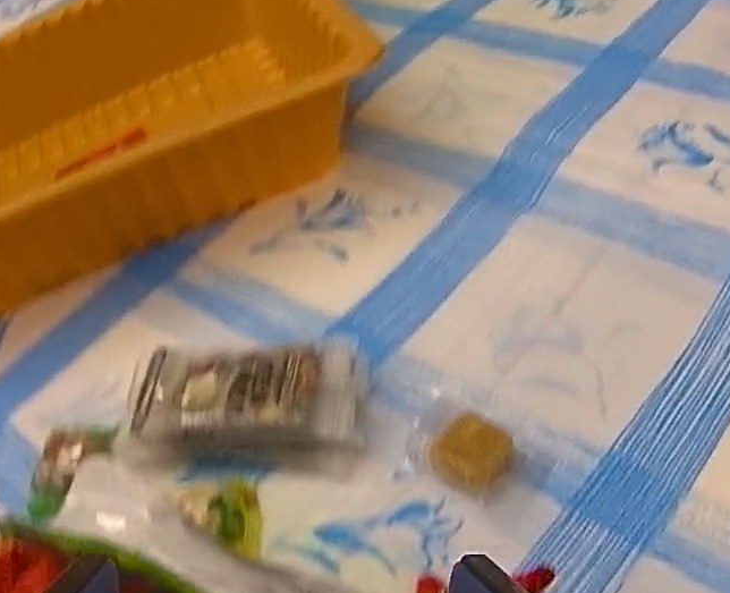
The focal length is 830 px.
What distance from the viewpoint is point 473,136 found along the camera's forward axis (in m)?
0.39

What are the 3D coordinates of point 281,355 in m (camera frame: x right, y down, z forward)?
(-0.028, 0.020, 0.288)

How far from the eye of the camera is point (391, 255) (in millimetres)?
346

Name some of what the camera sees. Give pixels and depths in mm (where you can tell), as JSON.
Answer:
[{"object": "orange plastic tray", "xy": [83, 254], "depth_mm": 369}, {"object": "brown caramel", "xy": [469, 451], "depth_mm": 255}, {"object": "dark clear-wrapped pack", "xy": [245, 396]}]

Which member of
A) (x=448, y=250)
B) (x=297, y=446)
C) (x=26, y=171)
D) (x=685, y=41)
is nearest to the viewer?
(x=297, y=446)

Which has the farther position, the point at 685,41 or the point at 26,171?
the point at 26,171

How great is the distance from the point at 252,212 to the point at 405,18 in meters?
0.18

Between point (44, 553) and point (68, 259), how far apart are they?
6.33 inches

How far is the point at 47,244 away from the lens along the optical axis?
1.163 feet

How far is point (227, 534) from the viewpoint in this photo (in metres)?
0.26

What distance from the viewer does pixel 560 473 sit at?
0.837 ft

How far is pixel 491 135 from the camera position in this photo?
388 millimetres

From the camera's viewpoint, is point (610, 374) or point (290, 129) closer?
point (610, 374)

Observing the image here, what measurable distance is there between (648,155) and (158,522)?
0.25 m

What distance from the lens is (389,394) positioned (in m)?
0.29

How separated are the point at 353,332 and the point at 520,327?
0.06 metres

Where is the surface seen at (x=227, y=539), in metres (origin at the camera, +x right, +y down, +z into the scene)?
(-0.043, 0.076, 0.258)

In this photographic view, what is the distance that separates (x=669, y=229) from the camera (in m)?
0.32
